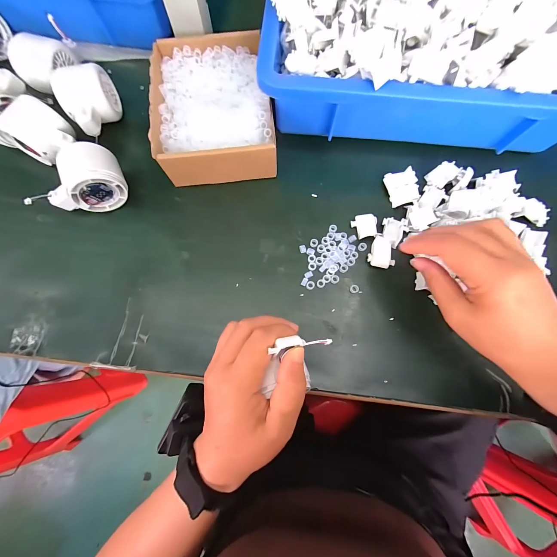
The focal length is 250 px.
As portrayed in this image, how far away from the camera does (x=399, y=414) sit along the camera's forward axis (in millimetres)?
376

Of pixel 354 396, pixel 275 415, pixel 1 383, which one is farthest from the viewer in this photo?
pixel 1 383

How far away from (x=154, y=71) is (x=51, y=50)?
13.4cm

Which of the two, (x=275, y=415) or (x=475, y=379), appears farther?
(x=475, y=379)

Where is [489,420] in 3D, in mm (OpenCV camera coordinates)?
(322, 216, 382)

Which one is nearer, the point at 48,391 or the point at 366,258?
the point at 366,258

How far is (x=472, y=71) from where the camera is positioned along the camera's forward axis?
0.807ft

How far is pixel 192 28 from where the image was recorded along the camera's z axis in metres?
0.305

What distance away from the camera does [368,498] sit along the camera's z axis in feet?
0.966

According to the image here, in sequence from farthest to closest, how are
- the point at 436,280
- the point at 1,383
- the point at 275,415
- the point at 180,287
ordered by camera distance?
the point at 1,383, the point at 180,287, the point at 436,280, the point at 275,415

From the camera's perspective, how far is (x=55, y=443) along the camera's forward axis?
2.549 feet

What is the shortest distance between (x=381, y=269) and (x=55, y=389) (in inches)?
31.22

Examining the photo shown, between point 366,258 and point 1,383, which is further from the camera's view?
point 1,383

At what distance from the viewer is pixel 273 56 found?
253 millimetres

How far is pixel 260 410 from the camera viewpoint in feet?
0.594

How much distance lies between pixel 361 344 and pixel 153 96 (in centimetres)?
35.6

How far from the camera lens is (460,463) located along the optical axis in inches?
14.97

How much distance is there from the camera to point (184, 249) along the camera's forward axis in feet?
0.967

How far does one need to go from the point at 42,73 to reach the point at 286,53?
11.76 inches

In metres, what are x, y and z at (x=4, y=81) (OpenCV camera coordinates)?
(-0.324, -0.233, 0.297)

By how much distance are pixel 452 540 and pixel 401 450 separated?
4.60 inches

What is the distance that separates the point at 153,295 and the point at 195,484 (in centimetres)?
18.3

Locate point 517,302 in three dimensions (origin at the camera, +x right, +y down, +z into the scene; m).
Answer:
(0.164, 0.017, 0.172)
